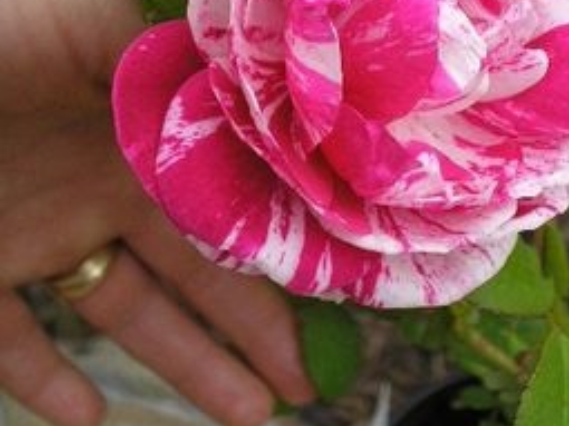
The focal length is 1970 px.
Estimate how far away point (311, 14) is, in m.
0.368
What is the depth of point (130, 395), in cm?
74.5
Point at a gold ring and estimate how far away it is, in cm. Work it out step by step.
Pixel: (83, 275)
Edge pixels: (59, 295), (114, 250)
Size in pixels = √((114 - 59)² + (295 - 250)²) = 71 px
Physical size ≈ 2.1 cm
Distance from the camera = focal length × physical size / size in pixels = 1970 × 2.1 / 71 = 58.3 cm
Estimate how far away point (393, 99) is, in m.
0.378
